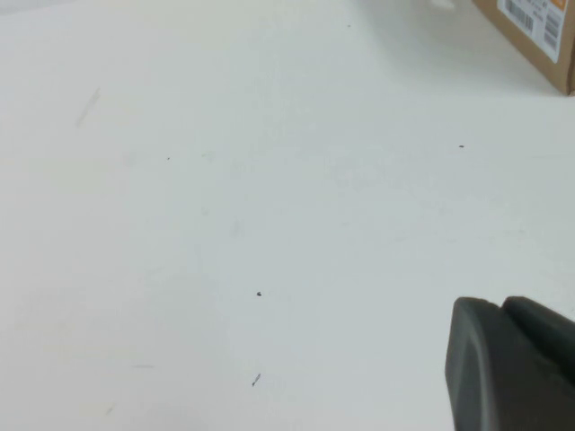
1. Give me the range from the camera to the surface at x=513, y=233. Use cm.
28.4 centimeters.
2. Work out how far the surface at x=521, y=185 is from the camera's viewpoint. Use cm.
30.7 centimeters.
3. Need the closer of the surface at x=271, y=107 and the surface at x=268, y=345 to the camera.
The surface at x=268, y=345.
4. Depth of the surface at x=79, y=124 from the viewer in cm?
44.4 centimeters.
